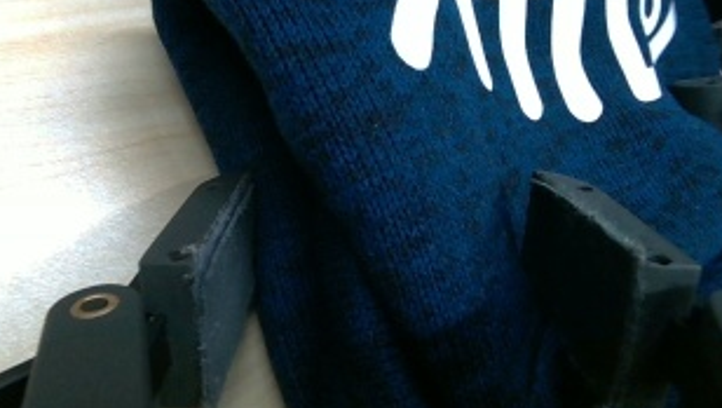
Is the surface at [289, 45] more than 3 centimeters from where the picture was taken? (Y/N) Y.
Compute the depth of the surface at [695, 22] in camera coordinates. Roughly 19.5 centimeters.
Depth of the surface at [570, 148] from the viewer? Roughly 11.1 centimeters.
